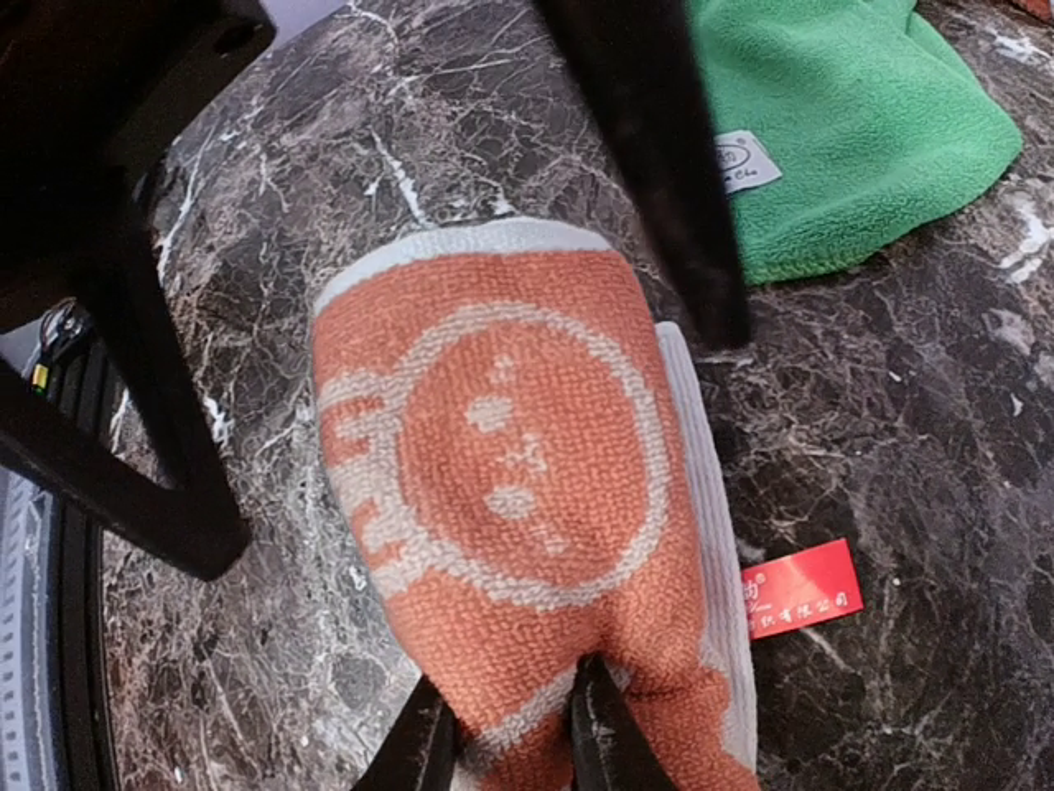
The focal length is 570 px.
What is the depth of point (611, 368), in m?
0.089
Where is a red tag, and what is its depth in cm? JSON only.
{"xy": [802, 589], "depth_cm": 10.3}
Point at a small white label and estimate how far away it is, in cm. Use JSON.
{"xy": [748, 168], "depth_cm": 15.5}
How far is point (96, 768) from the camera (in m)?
0.150
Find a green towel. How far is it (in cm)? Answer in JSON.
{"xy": [880, 127], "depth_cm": 13.6}
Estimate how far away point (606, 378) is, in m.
0.089
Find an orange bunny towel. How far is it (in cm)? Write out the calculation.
Pixel: (503, 449)
Endpoints: (366, 559), (686, 489)
Size in pixels = √((686 − 366)² + (559 − 489)²) = 328 px
Physical size ≈ 5.2 cm
Distance from the camera = focal length × physical size ÷ size in pixels = 570 × 5.2 ÷ 328 = 9.0 cm
